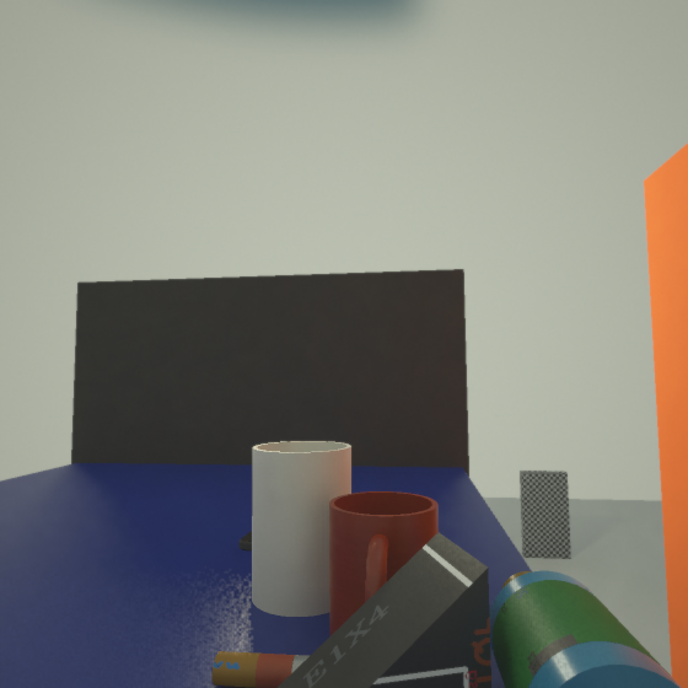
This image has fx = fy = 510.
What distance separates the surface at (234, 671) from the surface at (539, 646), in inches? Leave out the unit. 5.7
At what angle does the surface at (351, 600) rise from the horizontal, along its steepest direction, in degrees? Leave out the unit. 90
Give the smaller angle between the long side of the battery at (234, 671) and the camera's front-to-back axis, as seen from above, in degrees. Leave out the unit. 84
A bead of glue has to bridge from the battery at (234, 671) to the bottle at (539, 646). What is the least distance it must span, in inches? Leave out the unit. 3.3
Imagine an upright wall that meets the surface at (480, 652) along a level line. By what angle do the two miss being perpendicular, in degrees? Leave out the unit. 90
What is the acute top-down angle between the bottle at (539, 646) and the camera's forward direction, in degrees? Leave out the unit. 6
